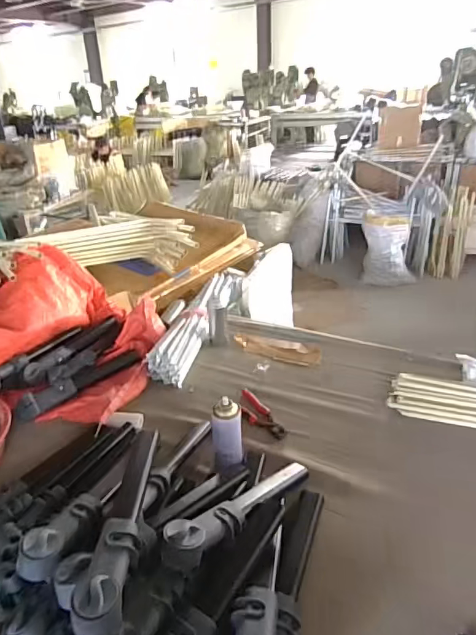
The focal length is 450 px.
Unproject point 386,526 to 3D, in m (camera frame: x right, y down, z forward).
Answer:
(0.285, 0.410, 0.935)

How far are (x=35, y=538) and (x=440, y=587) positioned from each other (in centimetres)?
69.1

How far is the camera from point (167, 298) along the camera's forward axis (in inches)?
68.42

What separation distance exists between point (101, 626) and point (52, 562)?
0.547 feet

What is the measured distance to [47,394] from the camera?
3.997 ft

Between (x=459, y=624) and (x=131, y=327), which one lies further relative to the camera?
(x=131, y=327)

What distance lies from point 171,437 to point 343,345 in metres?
0.636

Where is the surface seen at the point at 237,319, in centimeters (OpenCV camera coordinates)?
(-1.2, 0.6, 170.6)

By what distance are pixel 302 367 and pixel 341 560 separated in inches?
23.50

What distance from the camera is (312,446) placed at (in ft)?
3.614

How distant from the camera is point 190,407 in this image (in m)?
1.228

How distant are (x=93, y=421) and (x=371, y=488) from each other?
2.150 feet

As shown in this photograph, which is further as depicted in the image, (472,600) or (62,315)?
(62,315)

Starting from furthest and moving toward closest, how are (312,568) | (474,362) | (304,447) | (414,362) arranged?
(414,362) > (474,362) > (304,447) > (312,568)

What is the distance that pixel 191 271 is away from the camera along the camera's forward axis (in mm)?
1904

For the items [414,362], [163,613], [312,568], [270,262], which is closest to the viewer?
[163,613]

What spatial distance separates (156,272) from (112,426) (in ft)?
2.969

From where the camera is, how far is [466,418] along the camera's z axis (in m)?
1.168

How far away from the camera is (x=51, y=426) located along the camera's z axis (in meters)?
1.195

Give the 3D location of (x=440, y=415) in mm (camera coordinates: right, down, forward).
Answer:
(500, 242, 1183)

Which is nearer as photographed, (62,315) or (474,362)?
(474,362)

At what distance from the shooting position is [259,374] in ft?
4.501

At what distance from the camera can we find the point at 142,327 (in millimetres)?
1433
